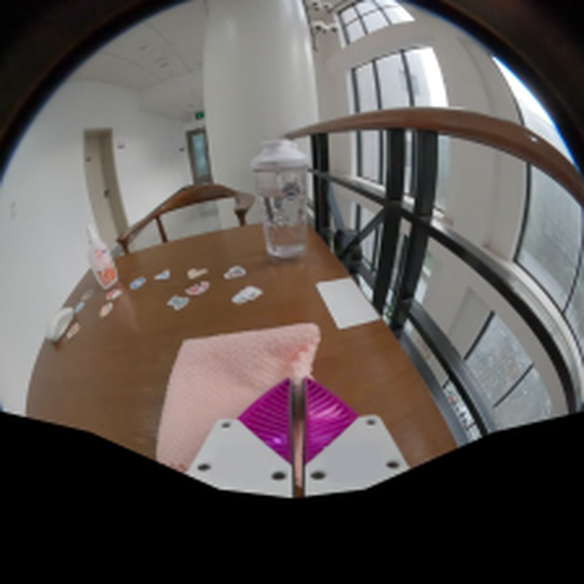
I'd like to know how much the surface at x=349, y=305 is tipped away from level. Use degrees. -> 1
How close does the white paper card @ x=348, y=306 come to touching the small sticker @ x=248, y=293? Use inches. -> 3.2
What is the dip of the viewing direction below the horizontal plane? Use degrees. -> 37
